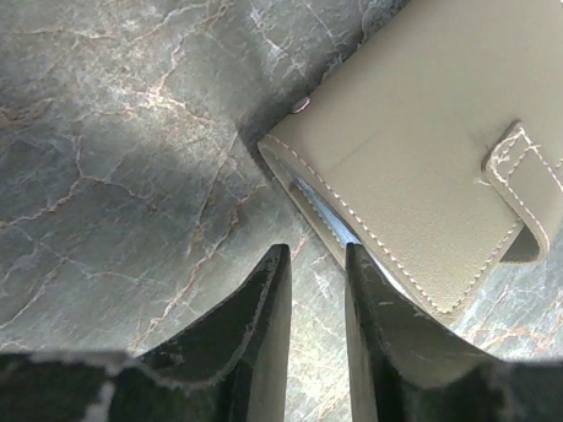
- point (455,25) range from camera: 147 millimeters
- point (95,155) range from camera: 125 millimeters
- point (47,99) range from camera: 116 millimeters
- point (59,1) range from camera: 110 millimeters
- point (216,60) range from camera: 132 millimeters
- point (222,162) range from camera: 143 millimeters
